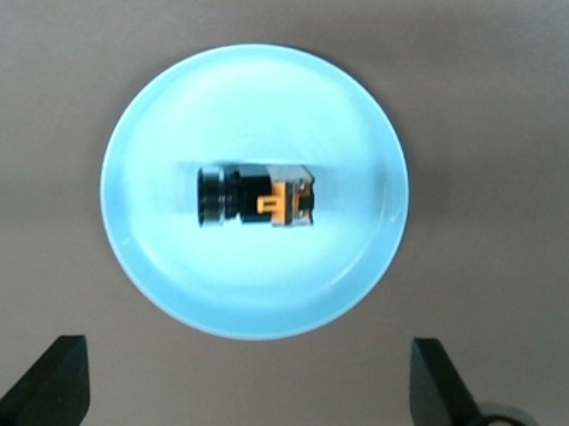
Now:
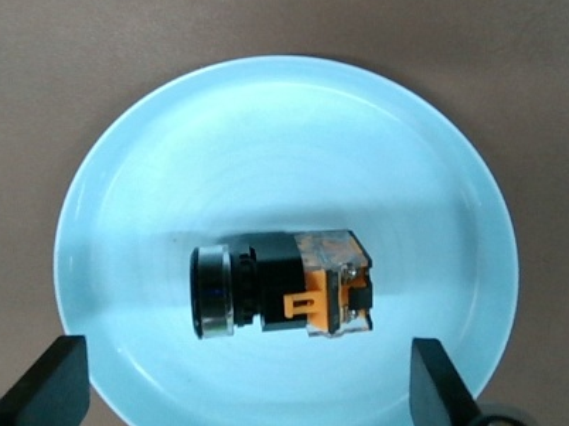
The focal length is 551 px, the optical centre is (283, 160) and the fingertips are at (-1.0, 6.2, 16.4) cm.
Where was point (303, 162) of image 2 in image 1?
[274, 116]
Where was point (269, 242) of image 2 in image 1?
[249, 166]
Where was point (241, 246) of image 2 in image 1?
[230, 169]
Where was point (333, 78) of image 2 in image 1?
[297, 62]
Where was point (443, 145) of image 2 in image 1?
[366, 112]
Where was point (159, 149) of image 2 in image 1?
[176, 103]
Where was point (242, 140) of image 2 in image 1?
[234, 100]
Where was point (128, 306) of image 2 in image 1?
[147, 213]
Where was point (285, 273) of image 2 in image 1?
[259, 184]
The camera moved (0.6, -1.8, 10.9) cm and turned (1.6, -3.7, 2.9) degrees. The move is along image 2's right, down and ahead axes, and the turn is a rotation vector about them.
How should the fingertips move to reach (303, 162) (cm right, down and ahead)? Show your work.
In image 1: (274, 116)
Lens distortion: small
Without the rotation = (274, 116) rotated by (-1.6, 3.7, -2.9) degrees = (308, 131)
Shift in y = 131 − 162 = -31 px
Pixels from centre = 131 − 160 = -29 px
Depth = (focal length × move down − pixels from centre × move ahead) ÷ shift = (551 × (-1.8) − (-29) × 10.9) ÷ (-31) = (-991.8 − (-316.1)) ÷ (-31) = -675.7 ÷ (-31) = 21.8 cm
Right of the camera = (x − centre x) × depth ÷ focal length = (303 − 283) × 21.8 ÷ 551 = 0.8 cm
Down from the camera = (y − centre y) × depth ÷ focal length = (162 − 160) × 21.8 ÷ 551 = 0.1 cm
From the fingertips = (right, down, depth) − fingertips = (0.8, 0.1, 21.8) − (-1.0, 6.2, 16.4) = (1.8, -6.1, 5.4) cm
Between the fingers? no
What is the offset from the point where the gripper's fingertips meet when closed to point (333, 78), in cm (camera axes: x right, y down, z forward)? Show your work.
In image 1: (297, 62)
Lens distortion: small
Without the rotation = (297, 62) rotated by (-1.6, 3.7, -2.9) degrees = (328, 76)
Shift in x = 328 − 333 = -5 px, too small to triangulate
Depth ≈ 20.1 cm
Right of the camera = (x − centre x) × depth ÷ focal length = (333 − 283) × 20.1 ÷ 551 = 1.8 cm
Down from the camera = (y − centre y) × depth ÷ focal length = (78 − 160) × 20.1 ÷ 551 = -3.0 cm
From the fingertips = (right, down, depth) − fingertips = (1.8, -3.0, 20.1) − (-1.0, 6.2, 16.4) = (2.8, -9.2, 3.7) cm
Between the fingers? no
